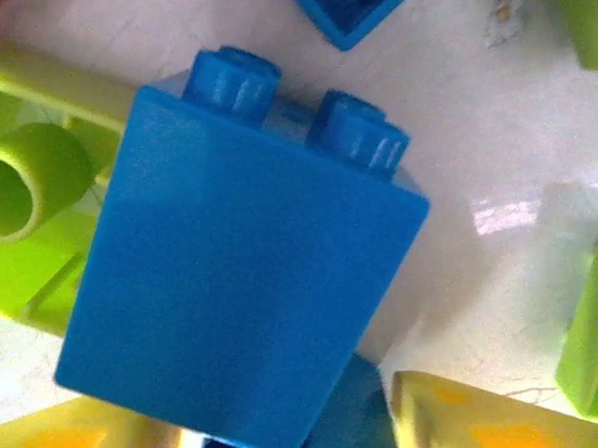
Distance of the blue brick at x=240, y=286 from the lens? (Unit: centimetres) Number only.
5.3
Distance of the point at x=45, y=379 from the lens? (Unit: centimetres) Number only.
9.7
Distance of the point at x=196, y=221 from the lens? (Unit: centimetres) Number only.
5.1
Distance of the point at x=21, y=389 from the lens? (Unit: centimetres) Number only.
9.8
Distance of the point at x=55, y=64 from the lens? (Unit: centimetres) Number only.
7.1
Distance of the point at x=451, y=33 from the lens? (Unit: centimetres) Number only.
7.3
Checking: how far is the point at x=376, y=153 from my camera right now? (Unit: centimetres) Number only.
5.2
